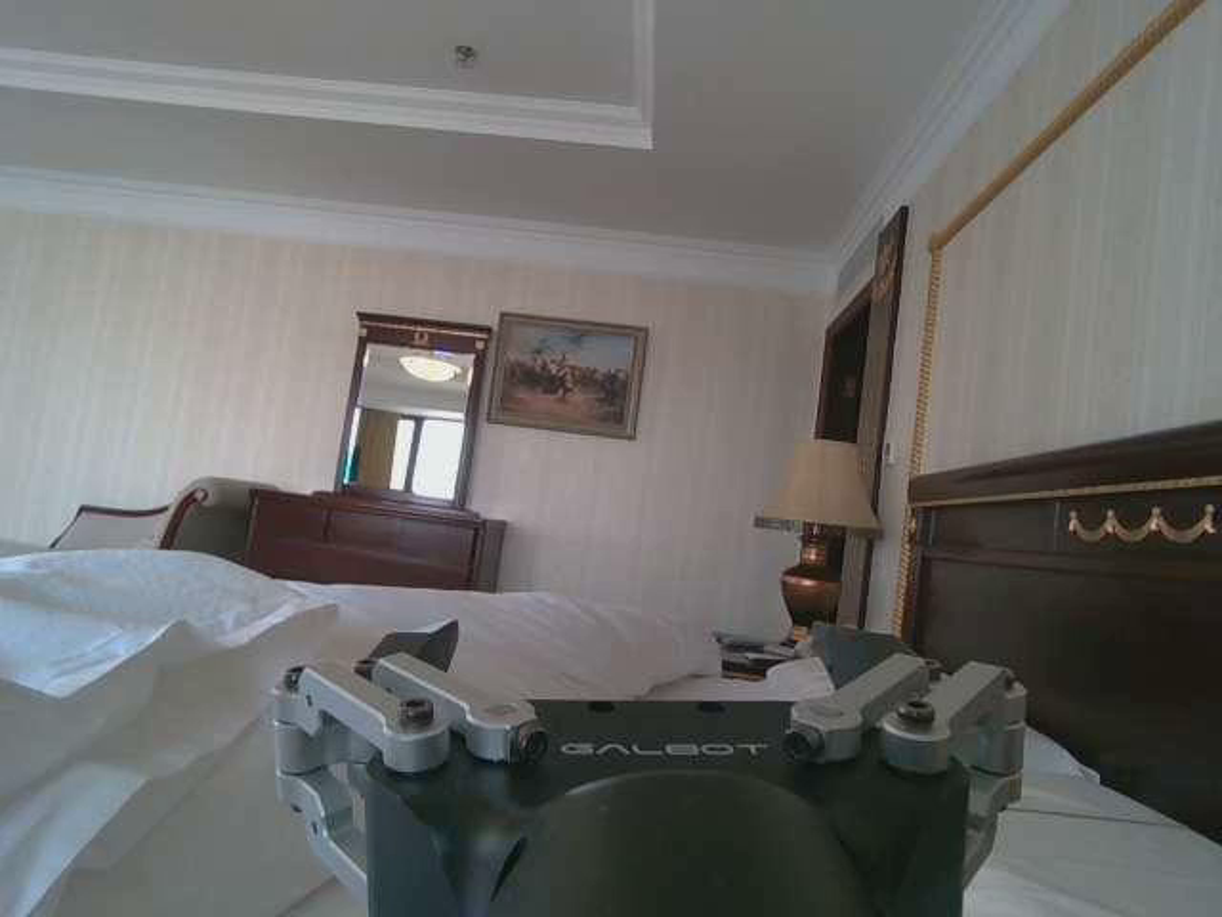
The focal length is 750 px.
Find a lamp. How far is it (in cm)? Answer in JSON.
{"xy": [821, 497], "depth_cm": 245.9}
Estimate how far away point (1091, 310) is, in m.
1.434
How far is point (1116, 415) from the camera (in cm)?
130.4
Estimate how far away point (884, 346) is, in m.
2.739
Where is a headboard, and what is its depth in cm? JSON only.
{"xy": [1100, 610], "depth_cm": 121.2}
